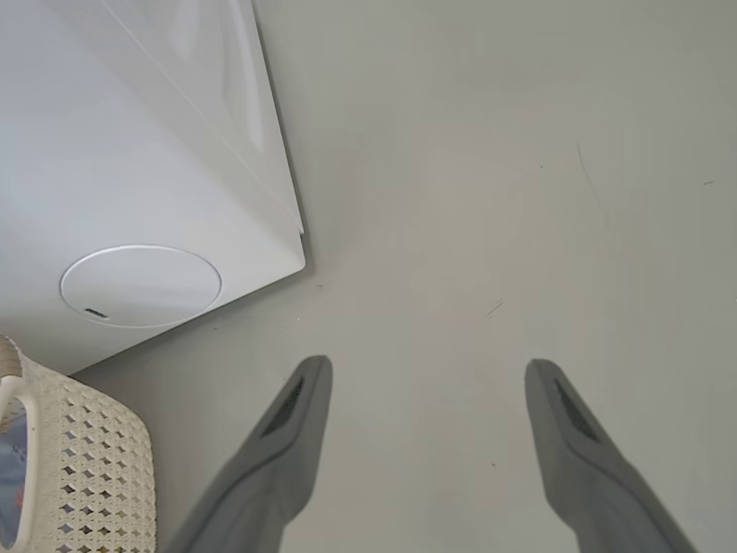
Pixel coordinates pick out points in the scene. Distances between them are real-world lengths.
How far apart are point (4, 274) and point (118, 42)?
0.553 feet

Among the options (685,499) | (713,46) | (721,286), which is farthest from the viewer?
(713,46)

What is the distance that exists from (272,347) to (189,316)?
73 mm

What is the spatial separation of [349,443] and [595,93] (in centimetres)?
33.4

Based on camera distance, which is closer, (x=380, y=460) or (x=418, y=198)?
(x=380, y=460)

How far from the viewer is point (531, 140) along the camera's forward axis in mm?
392

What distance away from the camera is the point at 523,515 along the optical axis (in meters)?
0.28

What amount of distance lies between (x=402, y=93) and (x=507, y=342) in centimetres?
26.6

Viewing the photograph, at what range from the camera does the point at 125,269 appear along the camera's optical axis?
0.34m

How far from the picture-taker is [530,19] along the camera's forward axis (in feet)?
1.47

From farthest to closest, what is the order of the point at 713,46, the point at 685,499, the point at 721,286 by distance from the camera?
1. the point at 713,46
2. the point at 721,286
3. the point at 685,499

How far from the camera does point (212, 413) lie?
0.40 meters

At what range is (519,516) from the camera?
0.936 feet

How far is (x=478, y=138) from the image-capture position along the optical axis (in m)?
0.41

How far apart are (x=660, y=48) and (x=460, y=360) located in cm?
30.2

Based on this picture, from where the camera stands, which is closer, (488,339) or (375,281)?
(488,339)

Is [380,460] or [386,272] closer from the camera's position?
[380,460]

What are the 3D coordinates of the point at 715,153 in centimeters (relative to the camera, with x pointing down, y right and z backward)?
(-8.8, 24.5, -32.9)

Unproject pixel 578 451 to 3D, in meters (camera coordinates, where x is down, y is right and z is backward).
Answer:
(0.028, 0.034, -0.076)

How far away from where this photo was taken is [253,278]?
39.1 centimetres

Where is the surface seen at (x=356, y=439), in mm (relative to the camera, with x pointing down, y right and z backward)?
(115, -9, -345)

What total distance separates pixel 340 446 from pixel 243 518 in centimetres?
29.6

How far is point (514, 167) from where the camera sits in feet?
1.27
